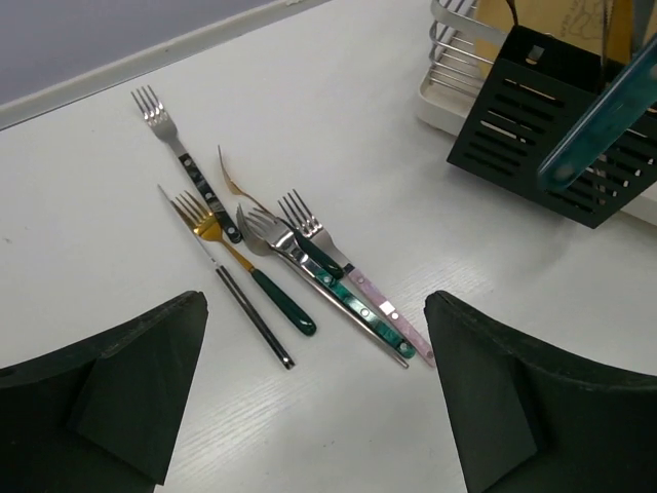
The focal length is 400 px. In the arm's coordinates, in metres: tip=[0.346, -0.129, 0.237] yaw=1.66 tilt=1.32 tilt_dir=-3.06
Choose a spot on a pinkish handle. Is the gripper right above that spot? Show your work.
Pinkish handle: pixel (375, 297)
Spot straight below the gripper: (322, 377)
Gap right in the image ≈ 0.049 m
Gap up in the image ≈ 0.071 m
Image right, in the arm's axes = (cos(yaw), sin(yaw)) = (cos(1.66), sin(1.66)) = (-0.089, 0.996)
Image up, in the arm's axes = (-sin(yaw), cos(yaw)) = (-0.996, -0.089)
Move = gap right * image right + gap up * image up = 0.049 * (-0.089, 0.996) + 0.071 * (-0.996, -0.089) = (-0.075, 0.042) m
New position = tip + move = (0.346, -0.129) + (-0.075, 0.042) = (0.271, -0.087) m
Length of the move = sqrt((-0.075)^2 + 0.042^2) = 0.086 m
Lined up (within 0.02 m)? 0.086 >= 0.02, so no
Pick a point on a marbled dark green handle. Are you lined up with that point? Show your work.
Marbled dark green handle: pixel (295, 313)
Spot straight below the gripper: (322, 377)
Gap right in the image ≈ -0.025 m
Gap up in the image ≈ 0.055 m
Image right, in the arm's axes = (cos(yaw), sin(yaw)) = (cos(1.66), sin(1.66)) = (-0.089, 0.996)
Image up, in the arm's axes = (-sin(yaw), cos(yaw)) = (-0.996, -0.089)
Move = gap right * image right + gap up * image up = -0.025 * (-0.089, 0.996) + 0.055 * (-0.996, -0.089) = (-0.053, -0.030) m
New position = tip + move = (0.346, -0.129) + (-0.053, -0.030) = (0.293, -0.159) m
Length of the move = sqrt((-0.053)^2 + (-0.030)^2) = 0.061 m
Lined up (within 0.02 m)? 0.061 >= 0.02, so no
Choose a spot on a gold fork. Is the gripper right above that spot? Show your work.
Gold fork: pixel (199, 220)
Spot straight below the gripper: (322, 377)
Gap right in the image ≈ -0.123 m
Gap up in the image ≈ 0.150 m
Image right, in the arm's axes = (cos(yaw), sin(yaw)) = (cos(1.66), sin(1.66)) = (-0.089, 0.996)
Image up, in the arm's axes = (-sin(yaw), cos(yaw)) = (-0.996, -0.089)
Move = gap right * image right + gap up * image up = -0.123 * (-0.089, 0.996) + 0.150 * (-0.996, -0.089) = (-0.138, -0.136) m
New position = tip + move = (0.346, -0.129) + (-0.138, -0.136) = (0.208, -0.265) m
Length of the move = sqrt((-0.138)^2 + (-0.136)^2) = 0.194 m
Lined up (within 0.02 m)? 0.194 >= 0.02, so no
